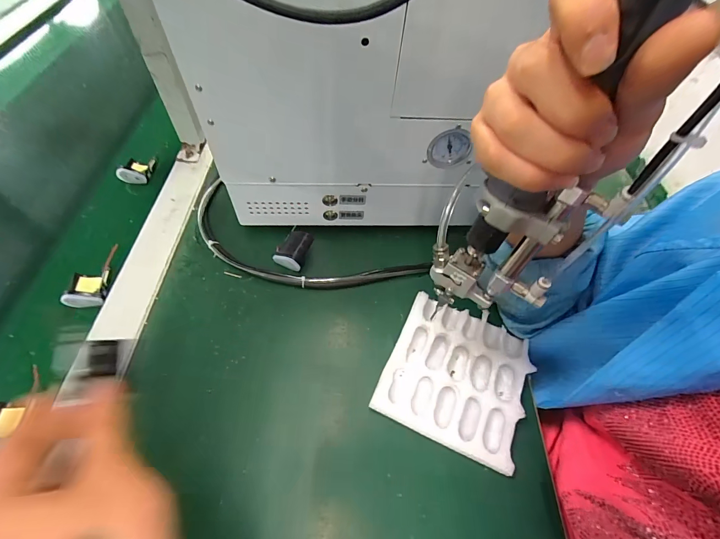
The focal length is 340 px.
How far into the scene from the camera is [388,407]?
12.24 inches

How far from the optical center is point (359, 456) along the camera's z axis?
11.58 inches

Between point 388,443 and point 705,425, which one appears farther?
point 388,443

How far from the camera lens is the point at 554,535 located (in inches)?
10.57

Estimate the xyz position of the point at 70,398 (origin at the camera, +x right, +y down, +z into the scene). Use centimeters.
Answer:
(-18.5, 8.2, 21.4)

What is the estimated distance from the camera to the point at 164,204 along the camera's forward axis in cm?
44.4

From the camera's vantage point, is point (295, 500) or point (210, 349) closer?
point (295, 500)

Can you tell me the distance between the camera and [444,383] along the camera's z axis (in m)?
0.326

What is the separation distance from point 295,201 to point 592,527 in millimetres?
371

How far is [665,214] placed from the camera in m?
0.262

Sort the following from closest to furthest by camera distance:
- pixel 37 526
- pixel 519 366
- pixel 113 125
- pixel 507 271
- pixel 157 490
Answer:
pixel 37 526
pixel 157 490
pixel 507 271
pixel 519 366
pixel 113 125

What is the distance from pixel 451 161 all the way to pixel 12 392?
48.5 cm

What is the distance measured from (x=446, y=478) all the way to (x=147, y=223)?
1.454ft

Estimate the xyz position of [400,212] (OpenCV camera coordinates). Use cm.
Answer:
(4.9, -6.9, 40.2)

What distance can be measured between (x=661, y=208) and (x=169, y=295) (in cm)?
46.7

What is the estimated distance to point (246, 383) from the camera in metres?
0.322

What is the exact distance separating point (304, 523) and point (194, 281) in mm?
264

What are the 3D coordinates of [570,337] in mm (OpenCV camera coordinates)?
(183, 60, 292)

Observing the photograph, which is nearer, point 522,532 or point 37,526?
point 37,526

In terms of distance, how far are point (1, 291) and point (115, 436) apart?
0.325m

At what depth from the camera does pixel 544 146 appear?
0.516 ft

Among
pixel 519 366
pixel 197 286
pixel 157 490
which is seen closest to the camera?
pixel 157 490

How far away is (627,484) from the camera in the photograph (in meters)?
0.251
